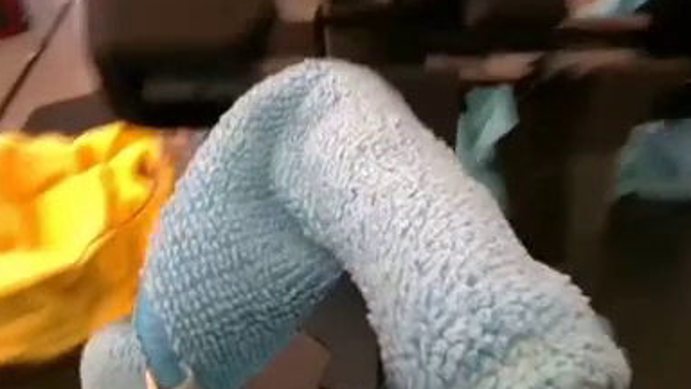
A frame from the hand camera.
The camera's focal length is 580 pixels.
the surface at (616, 85) depth estimate (mm): 144
the surface at (508, 45) camera distance (mm): 158
camera depth of the surface at (450, 80) (mm): 138
sensor-to-surface at (384, 319) distance (mm): 72
far object the surface at (119, 269) vs the surface at (546, 316): surface at (119, 269)
camera depth of the surface at (681, 180) (mm): 389
